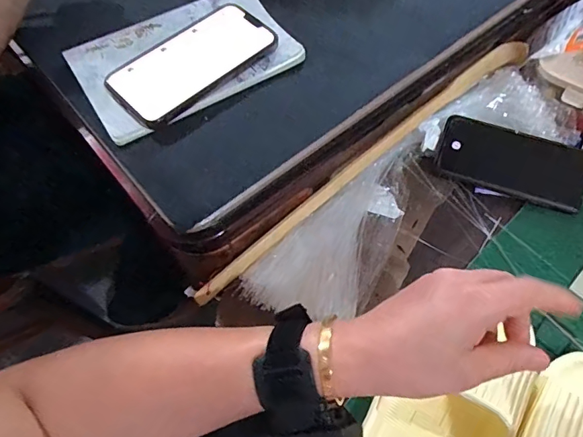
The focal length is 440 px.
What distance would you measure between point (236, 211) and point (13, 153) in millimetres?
452

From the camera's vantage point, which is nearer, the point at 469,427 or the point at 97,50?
the point at 469,427

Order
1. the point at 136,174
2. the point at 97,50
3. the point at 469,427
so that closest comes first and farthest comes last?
the point at 469,427 → the point at 136,174 → the point at 97,50

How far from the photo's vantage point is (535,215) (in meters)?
0.465

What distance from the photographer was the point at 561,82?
1.551ft

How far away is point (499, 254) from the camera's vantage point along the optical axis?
44.5cm

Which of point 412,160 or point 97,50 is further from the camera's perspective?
point 412,160

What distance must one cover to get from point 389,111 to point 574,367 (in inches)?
11.26

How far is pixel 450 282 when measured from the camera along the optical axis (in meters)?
0.263

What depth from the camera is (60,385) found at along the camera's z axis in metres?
0.288

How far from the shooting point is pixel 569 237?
448 millimetres

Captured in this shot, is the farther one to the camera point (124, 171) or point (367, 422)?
point (124, 171)

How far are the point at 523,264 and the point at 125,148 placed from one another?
0.400 meters

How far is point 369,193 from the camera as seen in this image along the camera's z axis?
1.567 feet

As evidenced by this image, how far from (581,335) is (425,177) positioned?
21.6cm

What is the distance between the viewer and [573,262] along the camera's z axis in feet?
1.424

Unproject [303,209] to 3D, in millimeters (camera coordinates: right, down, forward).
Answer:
(13, -10, 448)

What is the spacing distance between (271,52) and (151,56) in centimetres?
11.7

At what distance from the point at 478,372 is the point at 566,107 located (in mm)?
375

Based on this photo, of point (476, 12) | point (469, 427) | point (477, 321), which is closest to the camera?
point (477, 321)

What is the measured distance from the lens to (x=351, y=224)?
458mm

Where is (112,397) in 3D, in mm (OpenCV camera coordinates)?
(-114, 114, 292)

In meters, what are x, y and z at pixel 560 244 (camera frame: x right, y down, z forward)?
(0.280, 0.026, 0.446)
